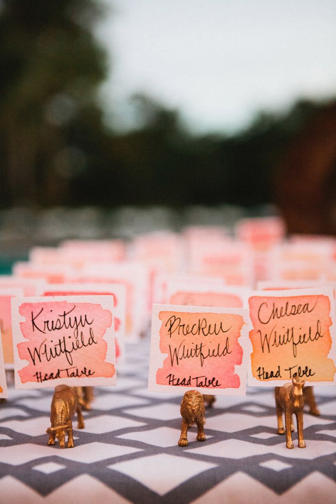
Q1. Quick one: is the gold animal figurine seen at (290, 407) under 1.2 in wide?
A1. Yes

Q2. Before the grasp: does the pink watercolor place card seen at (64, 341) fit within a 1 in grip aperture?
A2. No

